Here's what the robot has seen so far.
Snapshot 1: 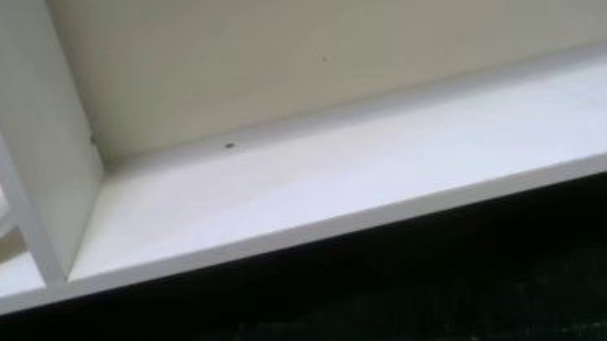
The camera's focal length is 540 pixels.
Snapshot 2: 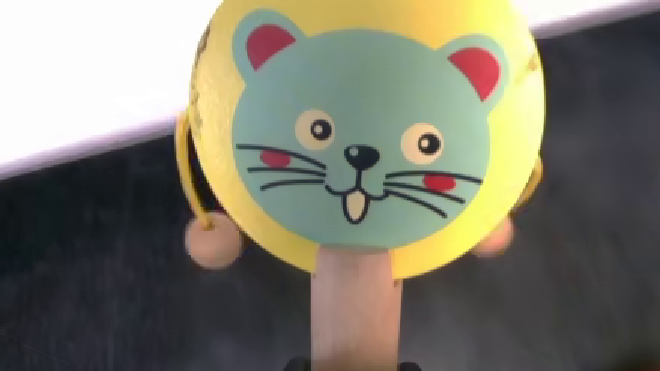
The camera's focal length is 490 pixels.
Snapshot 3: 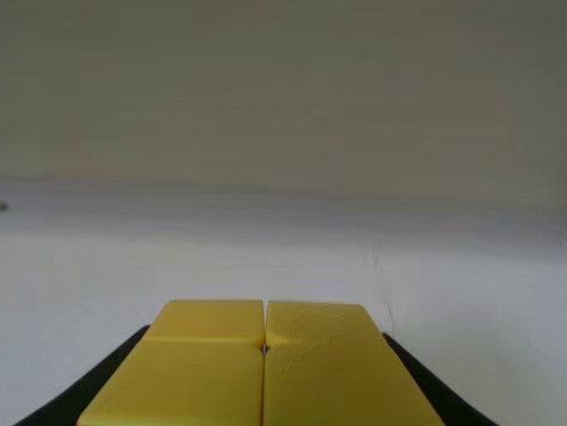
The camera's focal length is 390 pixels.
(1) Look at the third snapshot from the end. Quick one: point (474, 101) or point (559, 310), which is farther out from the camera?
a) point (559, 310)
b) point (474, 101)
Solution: b)
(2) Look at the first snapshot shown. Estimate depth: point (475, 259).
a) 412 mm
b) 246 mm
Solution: a)
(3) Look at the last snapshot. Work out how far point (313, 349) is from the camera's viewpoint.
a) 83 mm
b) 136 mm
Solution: a)
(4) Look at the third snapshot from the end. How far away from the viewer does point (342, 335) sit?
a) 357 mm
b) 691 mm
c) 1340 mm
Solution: a)
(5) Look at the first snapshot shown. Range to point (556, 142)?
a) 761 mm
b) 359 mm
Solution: b)
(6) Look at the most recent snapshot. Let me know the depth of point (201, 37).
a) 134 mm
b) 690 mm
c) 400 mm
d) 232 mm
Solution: d)
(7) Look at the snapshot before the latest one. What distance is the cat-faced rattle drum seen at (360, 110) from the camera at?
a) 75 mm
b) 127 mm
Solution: a)
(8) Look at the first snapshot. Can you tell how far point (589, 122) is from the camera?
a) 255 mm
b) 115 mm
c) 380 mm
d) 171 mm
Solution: c)
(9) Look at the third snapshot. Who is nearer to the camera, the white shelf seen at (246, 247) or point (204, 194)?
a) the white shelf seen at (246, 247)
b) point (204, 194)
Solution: a)
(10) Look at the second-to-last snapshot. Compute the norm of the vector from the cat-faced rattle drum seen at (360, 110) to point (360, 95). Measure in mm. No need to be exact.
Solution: 2 mm
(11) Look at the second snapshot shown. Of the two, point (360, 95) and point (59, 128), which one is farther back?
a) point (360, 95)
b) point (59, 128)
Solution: b)
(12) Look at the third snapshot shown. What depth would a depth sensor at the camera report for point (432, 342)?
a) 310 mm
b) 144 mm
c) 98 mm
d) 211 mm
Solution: d)
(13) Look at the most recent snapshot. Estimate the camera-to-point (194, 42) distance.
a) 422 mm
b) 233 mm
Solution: b)
